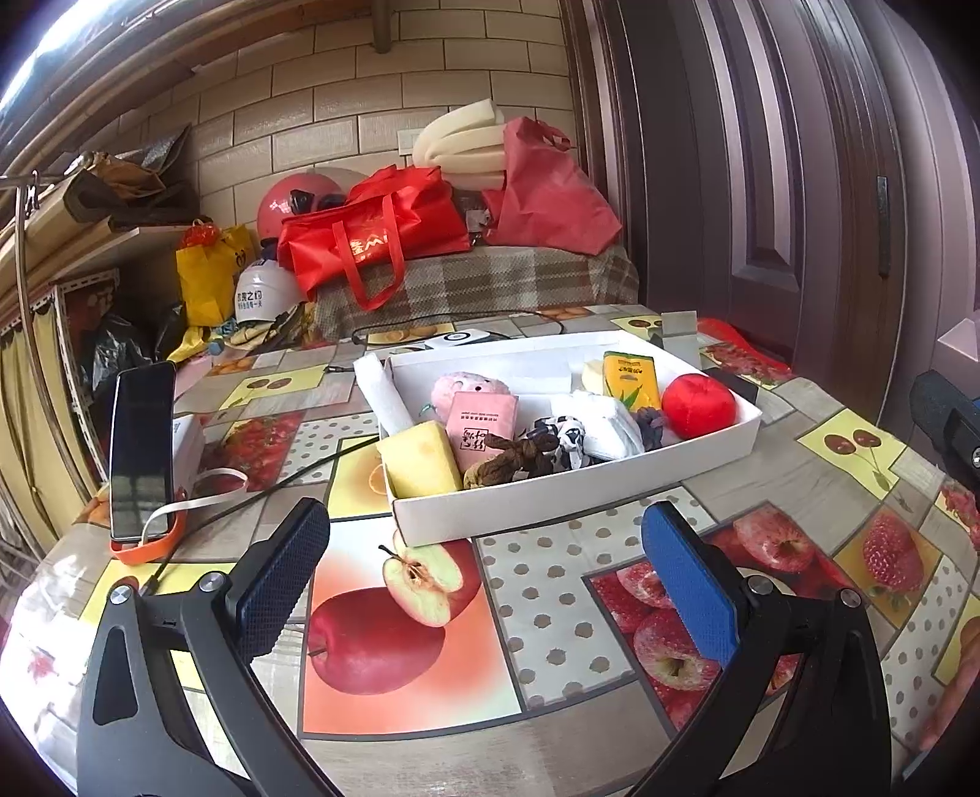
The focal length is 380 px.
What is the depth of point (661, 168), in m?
0.69
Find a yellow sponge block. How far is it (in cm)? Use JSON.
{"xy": [420, 463], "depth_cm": 22.4}
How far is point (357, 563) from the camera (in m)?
0.20
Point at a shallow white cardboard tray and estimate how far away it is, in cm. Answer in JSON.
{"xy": [546, 499], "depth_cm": 21.4}
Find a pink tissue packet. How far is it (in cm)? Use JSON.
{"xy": [474, 413], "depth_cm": 26.8}
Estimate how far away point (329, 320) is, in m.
0.74
